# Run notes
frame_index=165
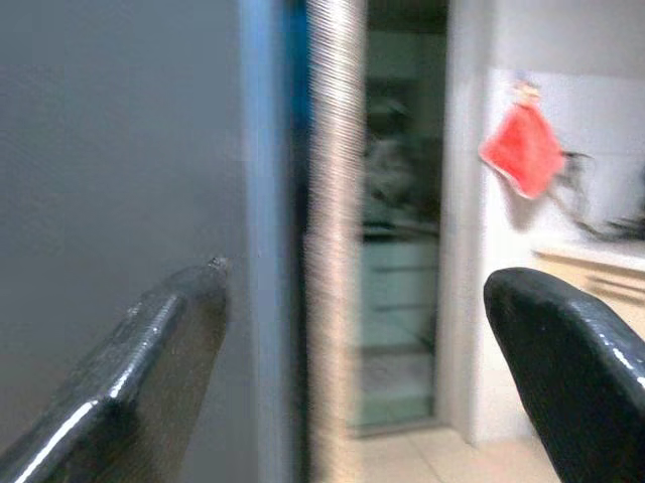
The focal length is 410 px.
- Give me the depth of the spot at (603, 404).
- 6.1 cm.
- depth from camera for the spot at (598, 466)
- 6.3 cm.
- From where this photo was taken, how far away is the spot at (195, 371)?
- 7.9 cm.
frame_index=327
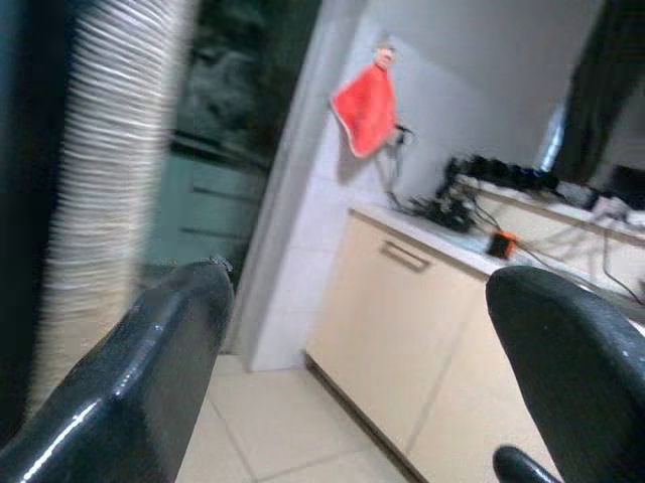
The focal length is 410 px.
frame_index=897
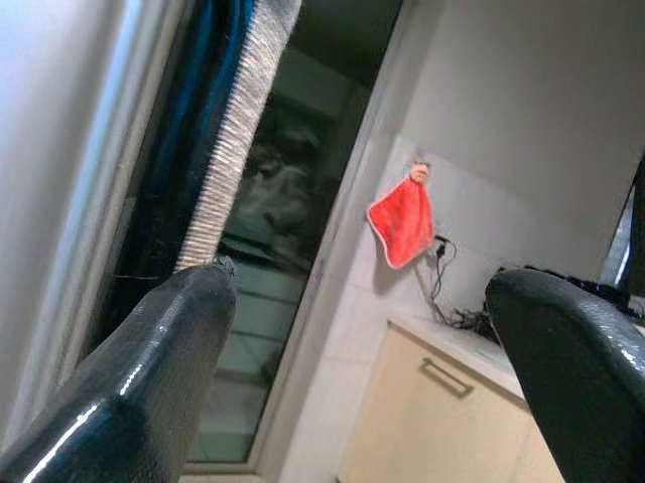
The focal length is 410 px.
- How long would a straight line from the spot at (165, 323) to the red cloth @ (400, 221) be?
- 114.7 cm.
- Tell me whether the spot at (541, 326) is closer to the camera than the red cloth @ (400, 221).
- Yes.
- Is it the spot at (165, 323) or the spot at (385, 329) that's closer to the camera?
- The spot at (165, 323).
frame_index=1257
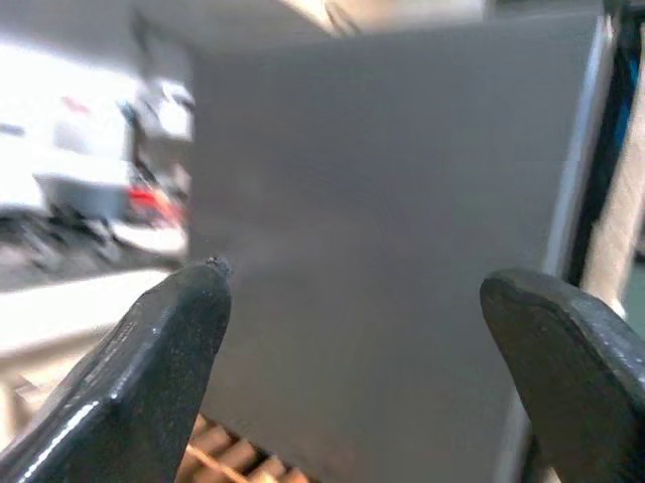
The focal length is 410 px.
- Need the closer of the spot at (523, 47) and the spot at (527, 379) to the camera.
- The spot at (527, 379).
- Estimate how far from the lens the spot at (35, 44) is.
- 81.3 cm.
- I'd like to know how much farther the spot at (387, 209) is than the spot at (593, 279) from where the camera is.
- 6.1 cm.
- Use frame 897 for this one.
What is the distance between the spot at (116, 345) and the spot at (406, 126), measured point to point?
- 120.1 cm.
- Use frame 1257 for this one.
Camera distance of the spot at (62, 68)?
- 82.9 cm.
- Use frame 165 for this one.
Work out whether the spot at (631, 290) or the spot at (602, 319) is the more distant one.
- The spot at (631, 290).
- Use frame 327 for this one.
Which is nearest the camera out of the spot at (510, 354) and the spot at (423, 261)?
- The spot at (510, 354).
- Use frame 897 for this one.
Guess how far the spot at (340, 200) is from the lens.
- 122.5 cm.
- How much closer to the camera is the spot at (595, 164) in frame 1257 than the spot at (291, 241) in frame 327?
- 99.6 cm.
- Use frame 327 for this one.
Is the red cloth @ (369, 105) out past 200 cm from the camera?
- No.
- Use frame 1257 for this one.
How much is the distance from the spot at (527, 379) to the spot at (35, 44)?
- 104.9 cm.
